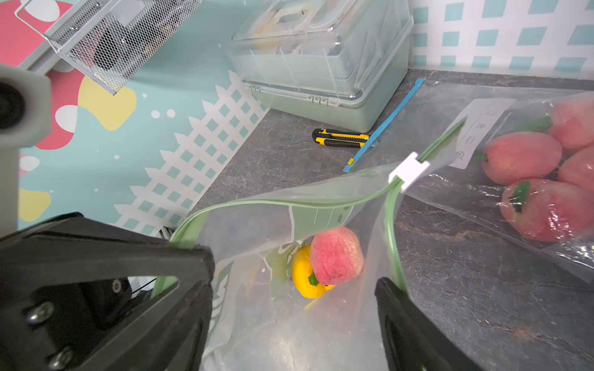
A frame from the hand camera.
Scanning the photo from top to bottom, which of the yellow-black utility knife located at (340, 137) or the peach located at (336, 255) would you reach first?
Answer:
the yellow-black utility knife
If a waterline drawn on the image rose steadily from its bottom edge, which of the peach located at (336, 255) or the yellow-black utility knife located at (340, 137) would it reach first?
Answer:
the peach
